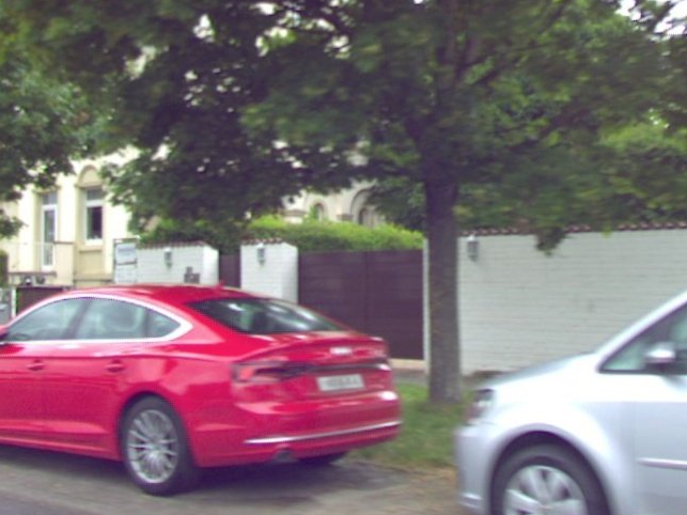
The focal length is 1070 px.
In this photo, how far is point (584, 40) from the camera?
8.93 meters

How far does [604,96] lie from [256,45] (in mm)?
2904

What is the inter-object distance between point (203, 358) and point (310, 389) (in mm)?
709

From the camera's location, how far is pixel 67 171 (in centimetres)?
1676

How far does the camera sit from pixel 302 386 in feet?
22.2

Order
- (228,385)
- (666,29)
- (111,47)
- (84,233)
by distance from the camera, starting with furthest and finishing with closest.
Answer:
(84,233) → (666,29) → (111,47) → (228,385)

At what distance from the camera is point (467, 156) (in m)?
10.2

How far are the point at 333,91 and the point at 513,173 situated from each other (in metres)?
2.37

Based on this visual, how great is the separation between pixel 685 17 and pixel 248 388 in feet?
19.6

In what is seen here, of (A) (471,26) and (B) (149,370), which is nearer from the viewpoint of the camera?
(B) (149,370)

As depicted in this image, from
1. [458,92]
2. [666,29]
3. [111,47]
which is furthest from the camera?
[458,92]

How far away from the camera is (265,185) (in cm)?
930

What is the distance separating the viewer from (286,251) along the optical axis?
18083 mm

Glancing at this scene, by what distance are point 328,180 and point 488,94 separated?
163cm

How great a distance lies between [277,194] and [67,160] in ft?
23.4

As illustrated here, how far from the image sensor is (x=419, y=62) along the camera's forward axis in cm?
744

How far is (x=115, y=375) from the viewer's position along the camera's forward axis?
7.22 meters

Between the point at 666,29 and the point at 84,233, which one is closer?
the point at 666,29

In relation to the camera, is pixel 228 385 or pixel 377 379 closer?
pixel 228 385

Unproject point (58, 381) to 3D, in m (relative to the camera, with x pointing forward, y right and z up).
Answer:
(7.59, -2.04, -0.86)

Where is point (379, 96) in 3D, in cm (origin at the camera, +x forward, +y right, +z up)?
(824, 28, 121)

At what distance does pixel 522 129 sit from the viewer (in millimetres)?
9944

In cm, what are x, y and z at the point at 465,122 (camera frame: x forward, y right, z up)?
(880, 101, 109)
